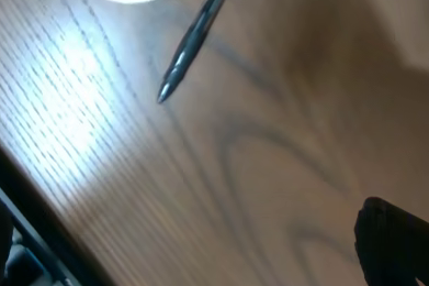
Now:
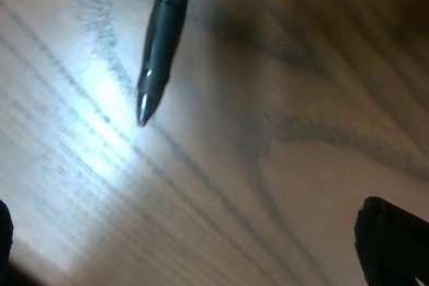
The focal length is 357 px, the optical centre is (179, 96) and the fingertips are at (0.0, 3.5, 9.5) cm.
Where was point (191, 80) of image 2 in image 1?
[197, 82]
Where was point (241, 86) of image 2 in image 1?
[229, 93]
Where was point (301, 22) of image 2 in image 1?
[272, 62]
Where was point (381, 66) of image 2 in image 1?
[315, 101]
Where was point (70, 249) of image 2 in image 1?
[79, 182]
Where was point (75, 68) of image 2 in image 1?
[122, 56]
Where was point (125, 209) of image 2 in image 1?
[129, 160]
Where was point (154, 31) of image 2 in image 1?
[184, 46]
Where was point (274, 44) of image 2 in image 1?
[254, 72]
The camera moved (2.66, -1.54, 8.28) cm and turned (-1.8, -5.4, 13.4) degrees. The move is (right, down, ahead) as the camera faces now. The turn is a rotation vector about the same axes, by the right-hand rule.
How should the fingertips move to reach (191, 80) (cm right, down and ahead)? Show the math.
In image 1: (197, 82)
Lens distortion: small
Without the rotation = (197, 82) rotated by (1.8, 5.4, -13.4) degrees = (226, 63)
Disparity in x = 226 - 191 = 35 px
Pixels from centre = 226 - 179 = 47 px
Depth = (focal length * move right - pixels from centre * move ahead) / disparity = (357 * 2.66 - 47 * 8.28) / 35 = (949.62 - 389.16) / 35 = 560.46 / 35 = 16.0 cm
Right of the camera = (x - centre x) * depth / focal length = (191 - 179) * 16.0 / 357 = 0.5 cm
Down from the camera = (y - centre y) * depth / focal length = (80 - 96) * 16.0 / 357 = -0.7 cm
Offset = (right, down, depth) - fingertips = (0.5, -0.7, 16.0) - (0.0, 3.5, 9.5) = (0.5, -4.2, 6.5) cm
Would closing now pinch that exact spot? no
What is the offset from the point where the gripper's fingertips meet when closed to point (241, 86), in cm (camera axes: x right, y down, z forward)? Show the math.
In image 1: (229, 93)
Lens distortion: small
Without the rotation = (229, 93) rotated by (1.8, 5.4, -13.4) degrees = (260, 66)
Disparity in y = 66 - 86 = -20 px
Pixels from centre = 66 - 96 = -30 px
Depth = (focal length * move down - pixels from centre * move ahead) / disparity = (357 * (-1.54) - (-30) * 8.28) / (-20) = (-549.78 - (-248.4)) / (-20) = -301.38 / (-20) = 15.1 cm
Right of the camera = (x - centre x) * depth / focal length = (241 - 179) * 15.1 / 357 = 2.6 cm
Down from the camera = (y - centre y) * depth / focal length = (86 - 96) * 15.1 / 357 = -0.4 cm
Offset = (right, down, depth) - fingertips = (2.6, -0.4, 15.1) - (0.0, 3.5, 9.5) = (2.6, -3.9, 5.6) cm
Would closing now pinch that exact spot? no
